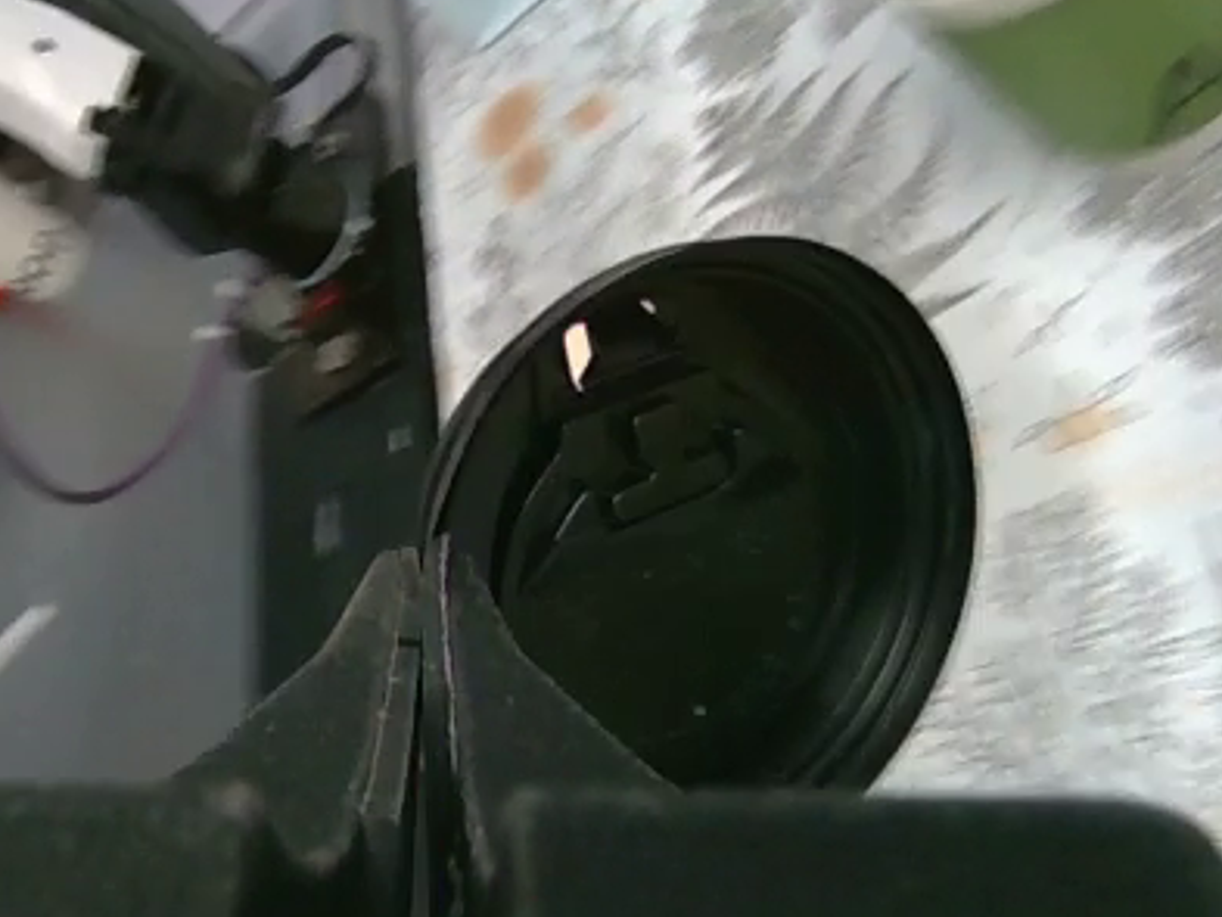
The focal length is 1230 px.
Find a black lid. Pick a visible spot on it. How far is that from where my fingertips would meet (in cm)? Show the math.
Where the fingertips would meet: pixel (428, 575), depth: about 14.9 cm
Black lid: pixel (719, 520), depth: about 17.8 cm
Ahead = object depth - fingertip depth = 17.8 - 14.9 = 2.9 cm
Right of the fingertips: about 4.2 cm
Down from the fingertips: about -0.4 cm
Total distance = sqrt(ahead^2 + right^2 + down^2) = sqrt(2.9^2 + 4.2^2 + (-0.4)^2) = 5.1 cm
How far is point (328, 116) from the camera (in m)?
0.71
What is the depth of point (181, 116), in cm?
54.5
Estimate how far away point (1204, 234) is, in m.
0.33
